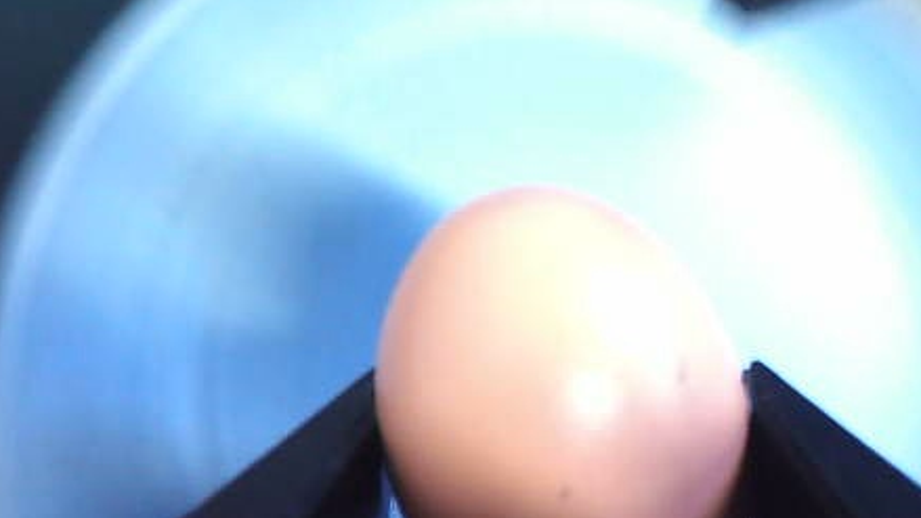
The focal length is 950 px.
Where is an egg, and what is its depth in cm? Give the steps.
Pixel: (563, 401)
Endpoints: (380, 424), (745, 424)
Size in the image = 745 - 380 = 365 px
Actual size ≈ 4.1 cm
Depth = focal length × actual size / size in the image = 950 × 4.1 / 365 = 10.7 cm
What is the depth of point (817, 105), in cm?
25.3
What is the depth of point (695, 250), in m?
0.233
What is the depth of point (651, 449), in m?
0.102
